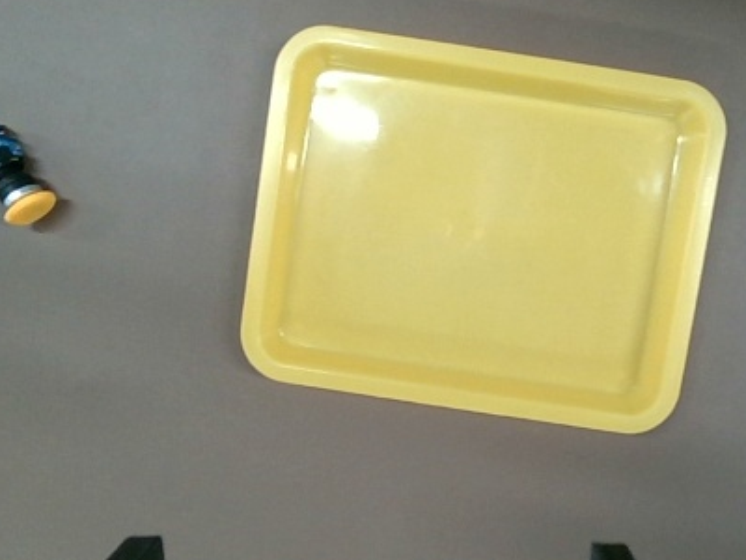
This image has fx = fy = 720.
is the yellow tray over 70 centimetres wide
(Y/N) N
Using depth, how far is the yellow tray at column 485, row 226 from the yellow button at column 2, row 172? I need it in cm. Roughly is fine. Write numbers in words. thirty-seven centimetres
